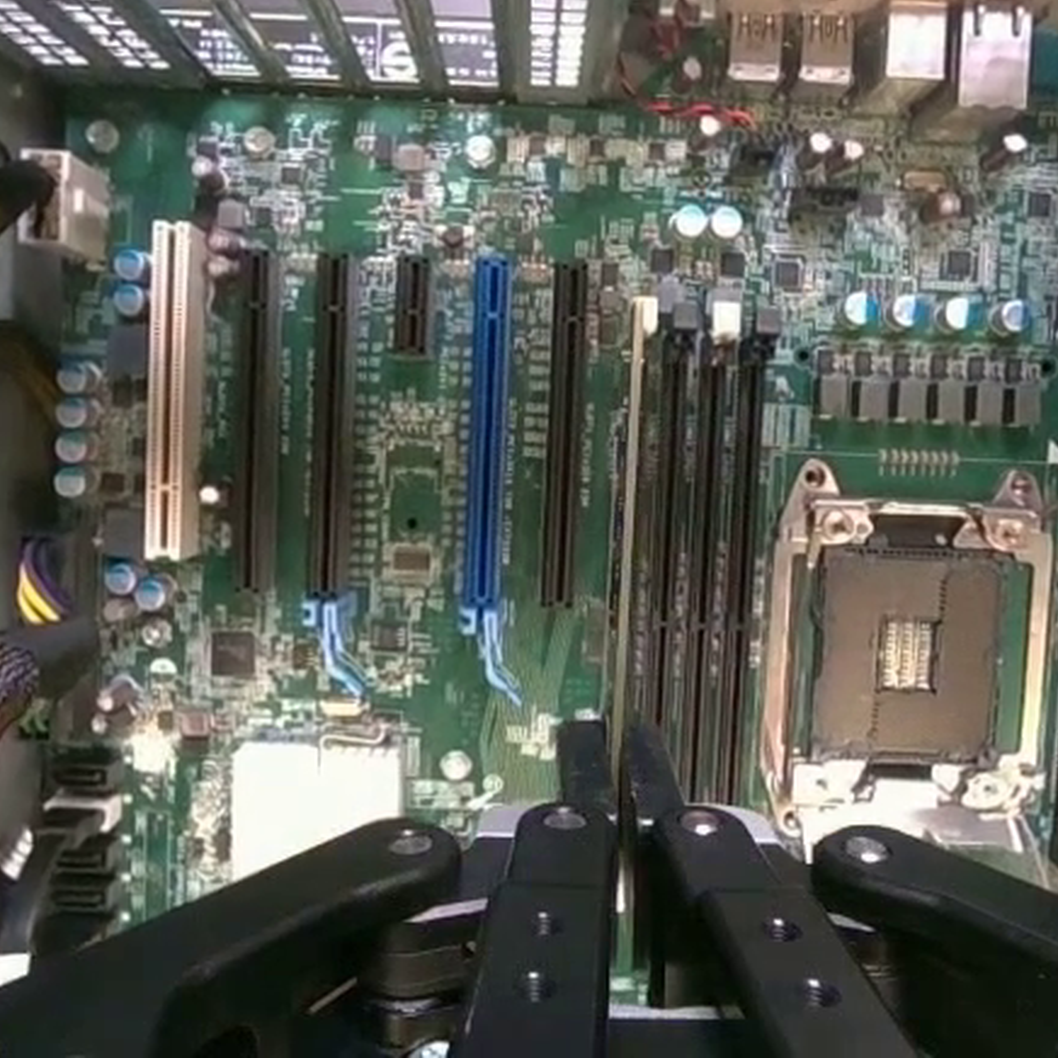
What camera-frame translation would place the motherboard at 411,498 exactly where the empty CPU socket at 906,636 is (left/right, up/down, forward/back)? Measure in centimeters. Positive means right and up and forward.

(13.3, -3.7, 0.2)

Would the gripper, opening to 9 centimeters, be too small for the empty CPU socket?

no

